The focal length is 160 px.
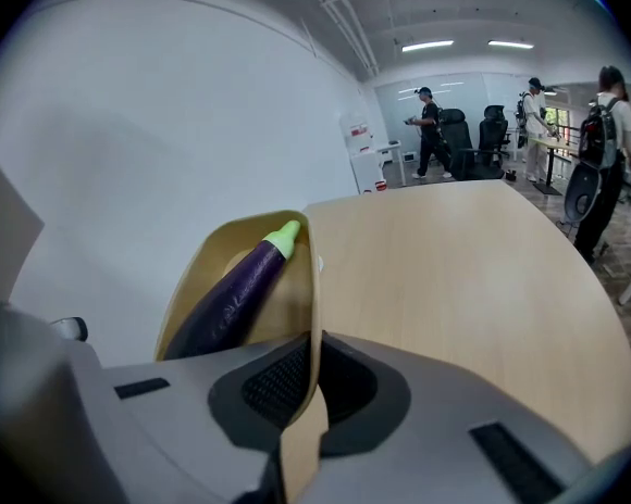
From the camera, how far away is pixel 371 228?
0.496m

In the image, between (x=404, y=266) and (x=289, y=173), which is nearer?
(x=404, y=266)

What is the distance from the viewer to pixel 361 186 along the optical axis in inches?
69.46

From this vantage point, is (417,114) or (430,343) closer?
(430,343)

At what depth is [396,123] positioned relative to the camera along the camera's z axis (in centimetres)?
341.4

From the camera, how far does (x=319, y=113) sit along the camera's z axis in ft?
3.617

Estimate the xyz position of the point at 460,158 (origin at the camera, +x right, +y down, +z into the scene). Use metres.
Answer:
(1.480, -0.954, 1.194)

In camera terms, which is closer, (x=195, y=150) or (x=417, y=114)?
(x=195, y=150)

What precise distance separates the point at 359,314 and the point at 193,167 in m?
0.620

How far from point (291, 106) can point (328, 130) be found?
502mm

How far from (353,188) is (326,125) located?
2.272 feet

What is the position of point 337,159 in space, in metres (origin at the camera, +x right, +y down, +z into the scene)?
(0.202, -0.849, 1.366)

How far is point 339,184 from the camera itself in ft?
4.514

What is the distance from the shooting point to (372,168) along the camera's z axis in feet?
5.314

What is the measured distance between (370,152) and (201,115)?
5.235 ft

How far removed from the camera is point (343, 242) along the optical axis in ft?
1.605

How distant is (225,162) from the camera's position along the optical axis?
1.687ft

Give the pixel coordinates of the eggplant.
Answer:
(231, 291)
